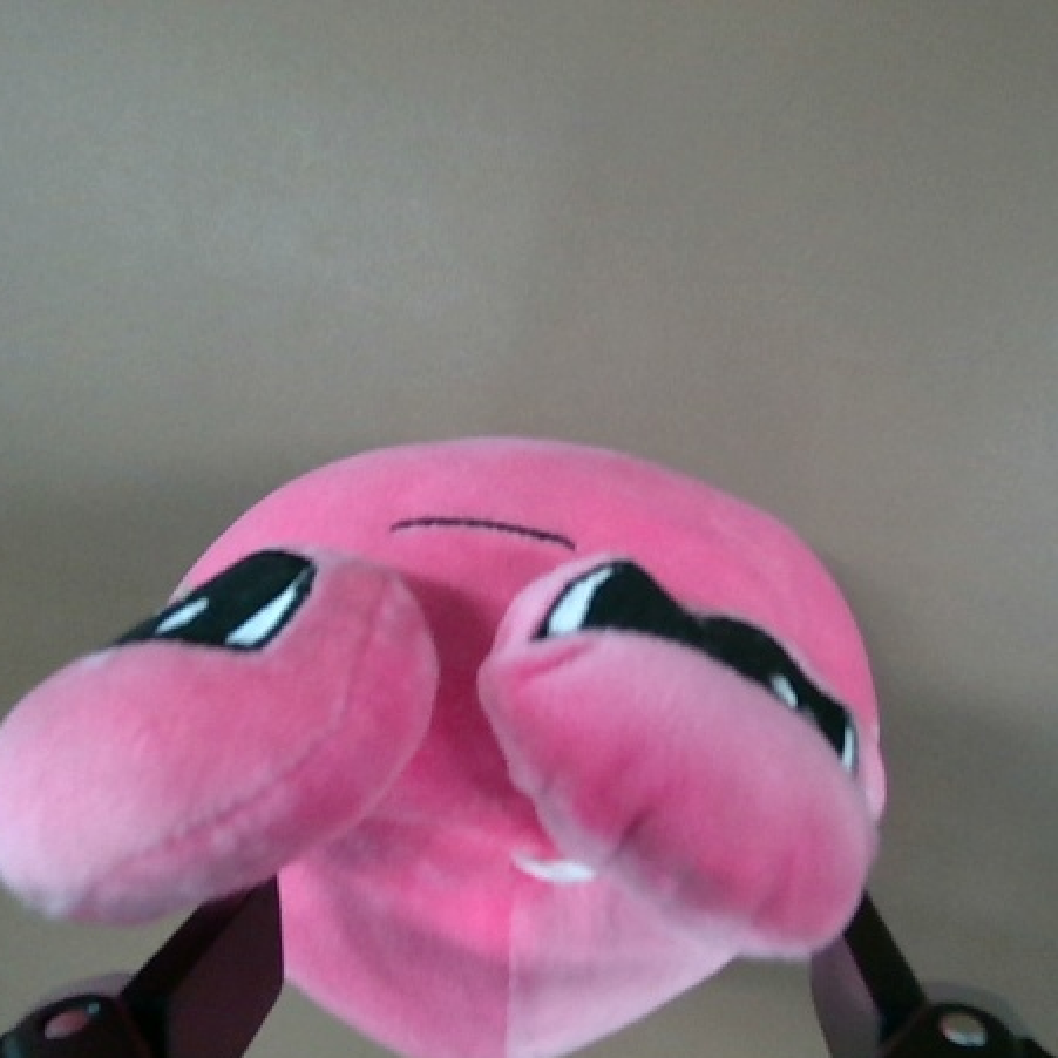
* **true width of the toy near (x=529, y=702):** 3.6 in.
